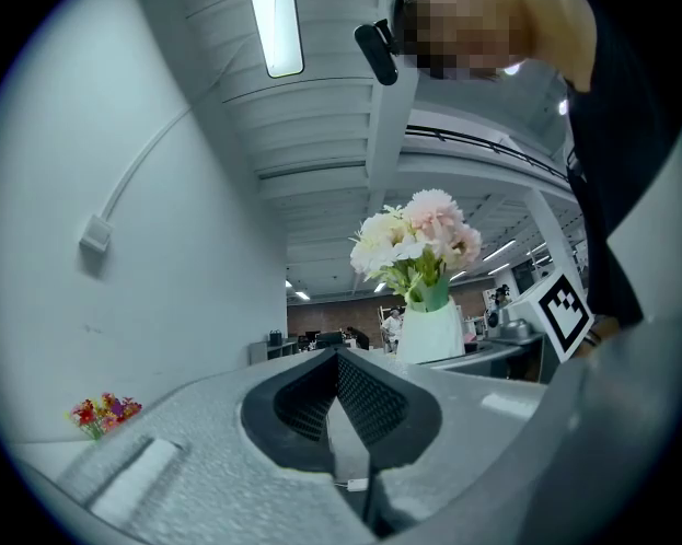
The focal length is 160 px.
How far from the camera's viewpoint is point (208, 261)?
785mm

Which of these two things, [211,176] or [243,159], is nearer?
[211,176]

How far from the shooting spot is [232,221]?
1031mm

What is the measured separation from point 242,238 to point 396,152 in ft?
4.50

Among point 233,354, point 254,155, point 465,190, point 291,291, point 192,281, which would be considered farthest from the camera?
point 291,291

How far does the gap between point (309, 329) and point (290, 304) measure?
27.83 inches

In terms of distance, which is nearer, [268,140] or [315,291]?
[268,140]

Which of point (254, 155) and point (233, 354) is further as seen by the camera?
point (254, 155)

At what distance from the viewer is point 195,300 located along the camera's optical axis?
0.66 meters

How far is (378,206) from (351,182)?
49.2cm

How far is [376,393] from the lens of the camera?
2.74 inches

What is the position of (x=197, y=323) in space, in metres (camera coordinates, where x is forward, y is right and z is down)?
(0.652, -0.715, 0.255)

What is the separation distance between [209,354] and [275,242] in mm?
1365

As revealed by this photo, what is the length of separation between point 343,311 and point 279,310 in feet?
6.90

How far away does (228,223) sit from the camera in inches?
38.67

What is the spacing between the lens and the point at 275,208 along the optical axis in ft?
5.79

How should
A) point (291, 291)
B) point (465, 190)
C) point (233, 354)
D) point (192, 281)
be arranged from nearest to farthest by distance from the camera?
point (192, 281), point (233, 354), point (465, 190), point (291, 291)

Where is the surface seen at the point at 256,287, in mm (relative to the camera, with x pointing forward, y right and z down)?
(1312, -716, 126)

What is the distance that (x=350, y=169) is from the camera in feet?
4.53

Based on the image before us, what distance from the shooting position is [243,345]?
100.4cm

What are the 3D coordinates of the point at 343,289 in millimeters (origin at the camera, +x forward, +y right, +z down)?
(3587, 47, 372)

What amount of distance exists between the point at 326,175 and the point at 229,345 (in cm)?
155.2

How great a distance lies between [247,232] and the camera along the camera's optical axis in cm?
124.0
